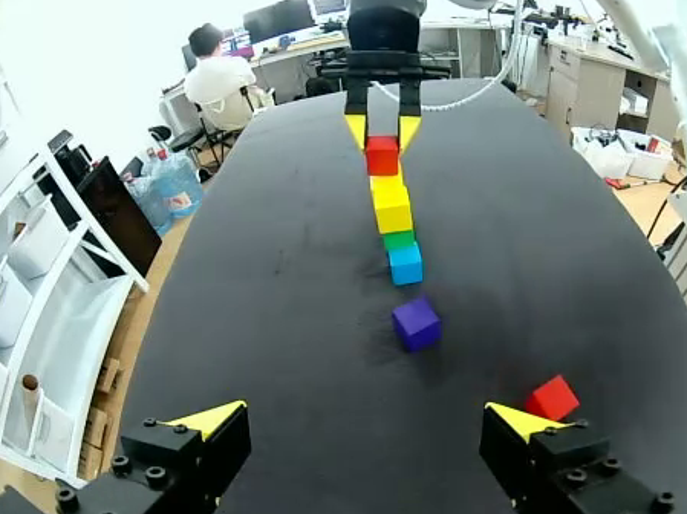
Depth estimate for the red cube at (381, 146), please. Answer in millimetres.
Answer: 281
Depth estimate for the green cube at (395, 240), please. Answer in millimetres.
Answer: 310
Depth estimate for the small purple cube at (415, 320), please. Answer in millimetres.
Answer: 268
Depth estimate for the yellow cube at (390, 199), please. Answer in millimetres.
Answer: 277
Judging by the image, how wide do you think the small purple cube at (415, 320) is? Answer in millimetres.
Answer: 36
